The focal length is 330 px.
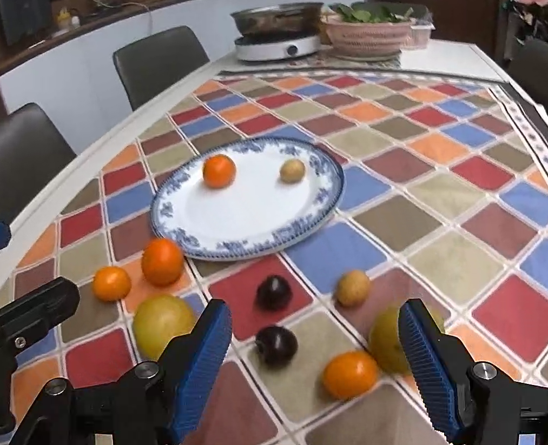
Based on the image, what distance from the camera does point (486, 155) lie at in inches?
14.72

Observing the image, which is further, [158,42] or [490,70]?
[158,42]

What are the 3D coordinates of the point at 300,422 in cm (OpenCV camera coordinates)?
(1.3, 12.6, 18.4)

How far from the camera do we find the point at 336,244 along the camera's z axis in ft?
0.975

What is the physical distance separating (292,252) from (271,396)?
13.3cm

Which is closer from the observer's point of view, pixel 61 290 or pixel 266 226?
pixel 61 290

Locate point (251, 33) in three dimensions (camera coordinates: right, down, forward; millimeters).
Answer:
(-76, -519, 814)

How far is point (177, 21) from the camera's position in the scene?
4.649ft

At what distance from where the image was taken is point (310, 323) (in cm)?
24.0

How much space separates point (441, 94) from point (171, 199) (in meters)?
0.517

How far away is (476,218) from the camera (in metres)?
0.291

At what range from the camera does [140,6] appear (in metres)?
1.185

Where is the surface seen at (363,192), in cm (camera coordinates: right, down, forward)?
(9.6, -3.3, 34.8)

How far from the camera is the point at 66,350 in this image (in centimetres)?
24.5

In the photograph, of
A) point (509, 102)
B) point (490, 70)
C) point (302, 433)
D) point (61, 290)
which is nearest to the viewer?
point (61, 290)

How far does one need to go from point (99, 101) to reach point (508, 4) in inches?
92.10

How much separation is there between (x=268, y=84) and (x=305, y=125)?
249 mm

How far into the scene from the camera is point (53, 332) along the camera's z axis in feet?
0.854

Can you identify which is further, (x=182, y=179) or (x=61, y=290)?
(x=182, y=179)

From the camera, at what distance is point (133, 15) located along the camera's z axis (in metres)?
1.150

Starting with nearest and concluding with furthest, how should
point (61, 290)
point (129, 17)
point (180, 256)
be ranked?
point (61, 290)
point (180, 256)
point (129, 17)

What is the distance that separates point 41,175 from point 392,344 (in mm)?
954

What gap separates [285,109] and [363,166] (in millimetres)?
227
